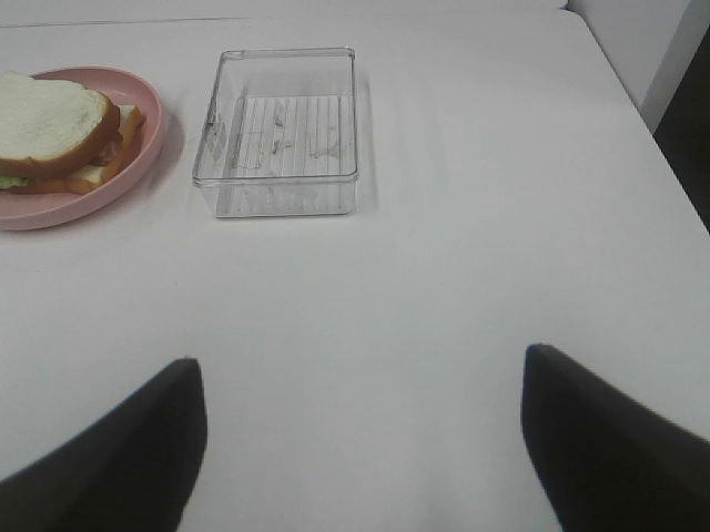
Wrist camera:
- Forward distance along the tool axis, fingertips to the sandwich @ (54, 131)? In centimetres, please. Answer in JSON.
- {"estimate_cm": 37.6}
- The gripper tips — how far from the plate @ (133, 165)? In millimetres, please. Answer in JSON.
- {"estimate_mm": 415}
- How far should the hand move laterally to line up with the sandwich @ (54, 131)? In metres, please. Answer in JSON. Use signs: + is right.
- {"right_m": -0.244}
